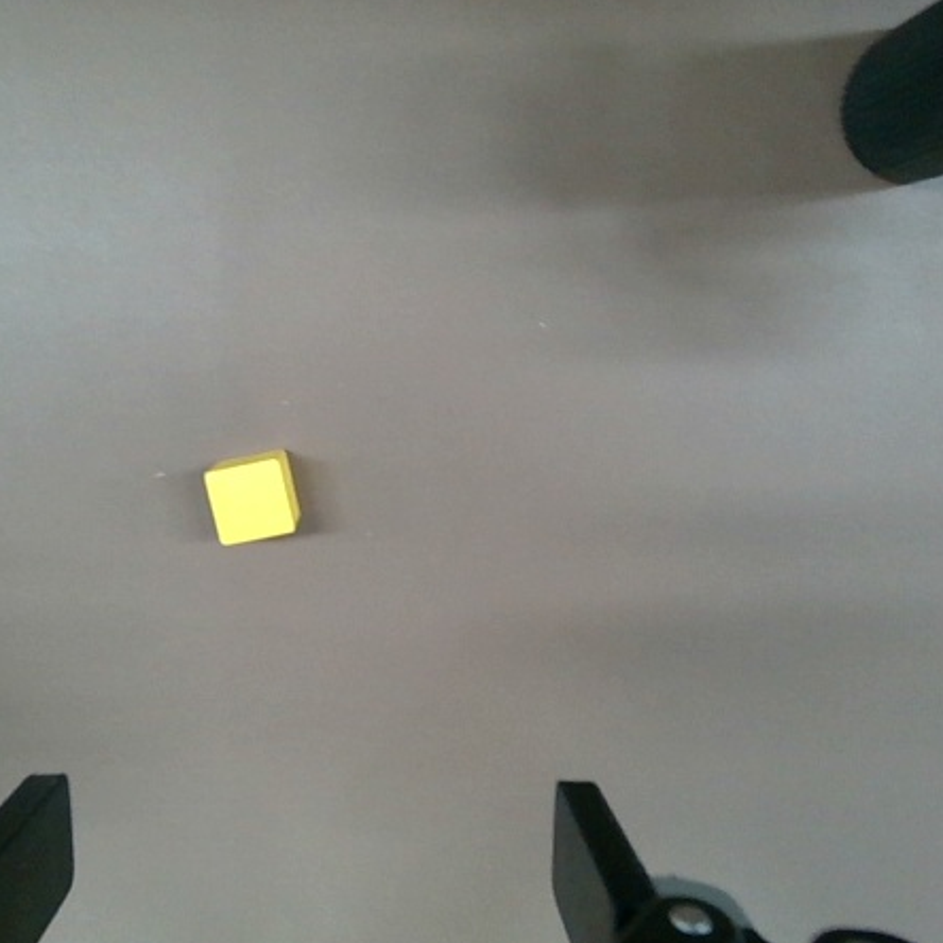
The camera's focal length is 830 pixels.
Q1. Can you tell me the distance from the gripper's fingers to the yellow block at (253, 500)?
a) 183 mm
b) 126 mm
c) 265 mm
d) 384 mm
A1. d

